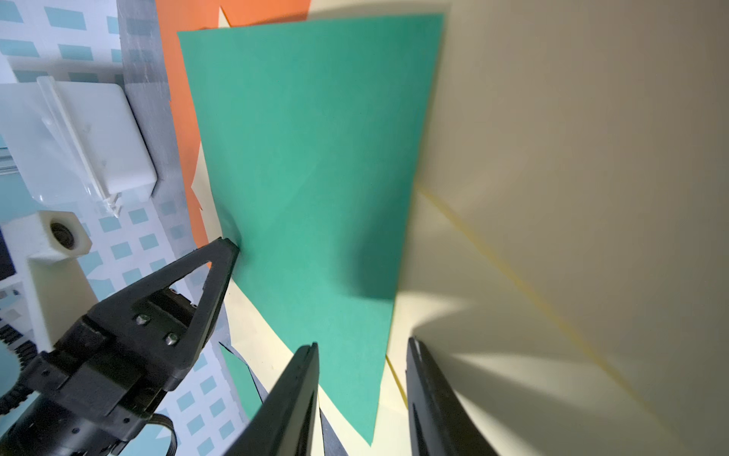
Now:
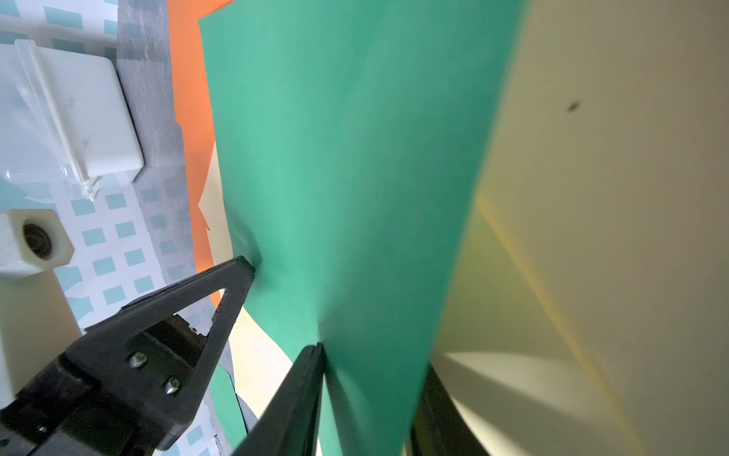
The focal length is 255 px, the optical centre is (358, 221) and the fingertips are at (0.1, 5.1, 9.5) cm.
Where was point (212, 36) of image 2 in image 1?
[191, 48]
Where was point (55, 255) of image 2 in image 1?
[77, 246]
